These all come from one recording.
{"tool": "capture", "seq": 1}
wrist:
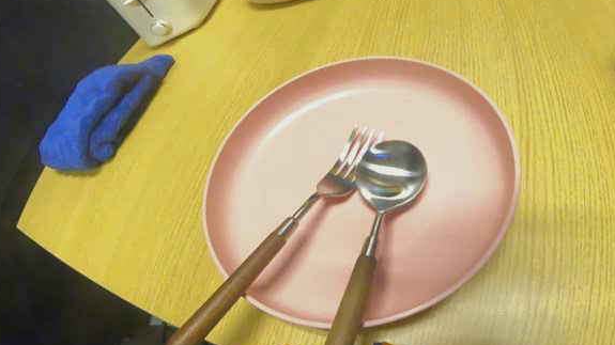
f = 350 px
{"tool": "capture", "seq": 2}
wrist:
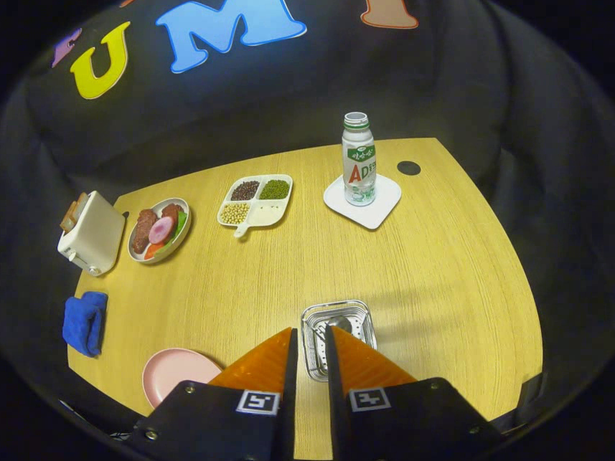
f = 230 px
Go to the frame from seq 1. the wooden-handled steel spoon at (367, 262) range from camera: 17.2 centimetres
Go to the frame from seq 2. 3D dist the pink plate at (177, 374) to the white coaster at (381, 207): 50.2 centimetres
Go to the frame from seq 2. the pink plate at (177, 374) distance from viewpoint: 26.3 centimetres
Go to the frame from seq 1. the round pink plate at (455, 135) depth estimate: 21.6 centimetres
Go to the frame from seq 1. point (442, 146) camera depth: 21.8 centimetres
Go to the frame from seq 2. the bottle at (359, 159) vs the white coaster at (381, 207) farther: the white coaster
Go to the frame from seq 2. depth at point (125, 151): 53.9 centimetres
